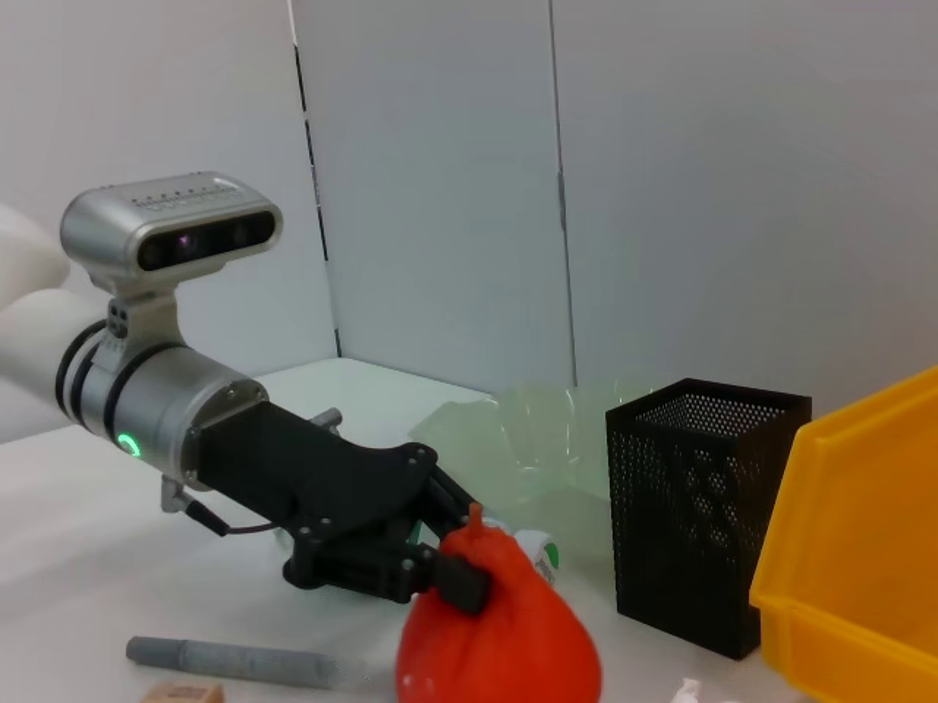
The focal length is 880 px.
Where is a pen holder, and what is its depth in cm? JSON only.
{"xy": [698, 450], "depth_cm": 40.3}
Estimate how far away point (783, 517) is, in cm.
35.9
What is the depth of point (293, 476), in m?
0.395
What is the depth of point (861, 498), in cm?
37.9
